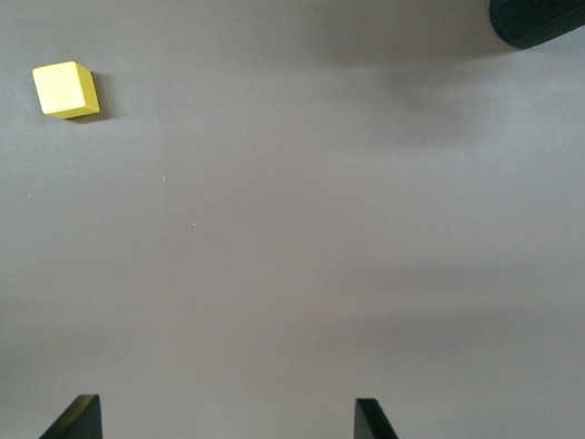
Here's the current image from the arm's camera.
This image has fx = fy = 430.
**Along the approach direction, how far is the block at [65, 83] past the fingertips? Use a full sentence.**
For the fingertips to be even with the block at [65, 83], the arm must advance 13.3 in.

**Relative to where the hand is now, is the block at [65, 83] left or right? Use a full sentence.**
The side of the gripper that the block at [65, 83] is on is the left.

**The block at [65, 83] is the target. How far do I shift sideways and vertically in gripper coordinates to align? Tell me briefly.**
Move 7.9 in left and 8.2 in up.

